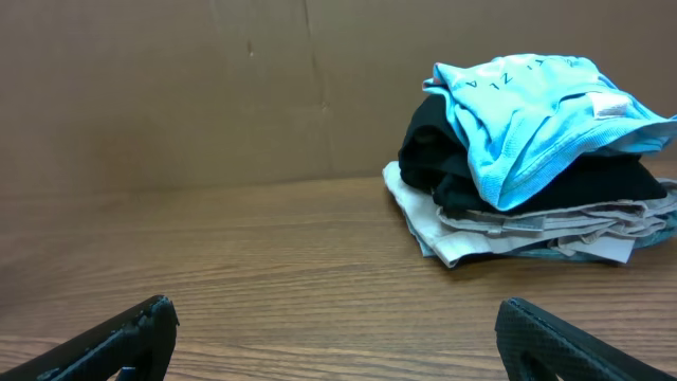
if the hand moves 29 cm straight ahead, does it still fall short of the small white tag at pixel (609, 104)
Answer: Nope.
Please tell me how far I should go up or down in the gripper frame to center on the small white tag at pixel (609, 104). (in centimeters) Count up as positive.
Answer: 1.7
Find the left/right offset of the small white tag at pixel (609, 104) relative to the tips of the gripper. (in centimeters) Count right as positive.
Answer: 23.1
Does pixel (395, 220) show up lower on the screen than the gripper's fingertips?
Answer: Nope.
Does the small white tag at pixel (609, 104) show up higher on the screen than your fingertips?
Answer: Yep.
